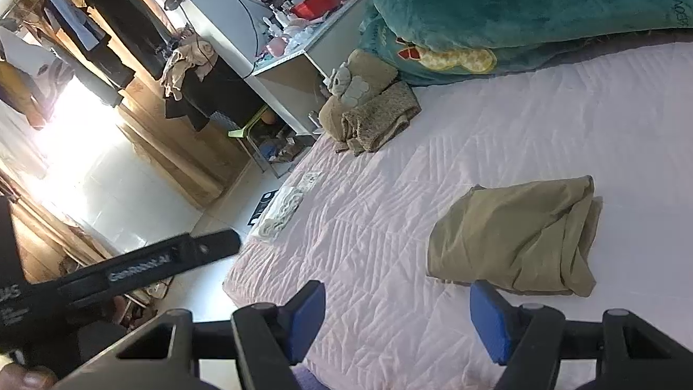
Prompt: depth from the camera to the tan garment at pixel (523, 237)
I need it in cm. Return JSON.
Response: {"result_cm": 50.5}

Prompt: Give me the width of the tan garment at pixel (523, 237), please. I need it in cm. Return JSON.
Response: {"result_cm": 14.7}

